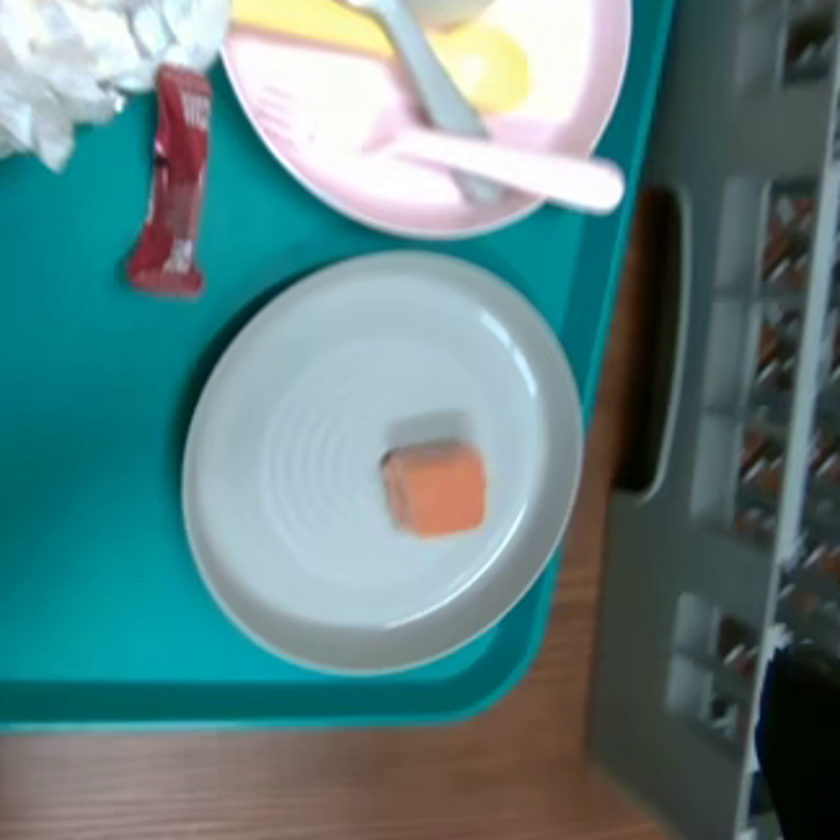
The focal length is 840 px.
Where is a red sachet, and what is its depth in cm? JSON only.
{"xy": [164, 270], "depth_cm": 31.8}
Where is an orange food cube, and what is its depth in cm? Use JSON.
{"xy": [432, 474], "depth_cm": 36.4}
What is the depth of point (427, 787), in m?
0.423
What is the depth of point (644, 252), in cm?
41.9
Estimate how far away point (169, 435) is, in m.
0.347
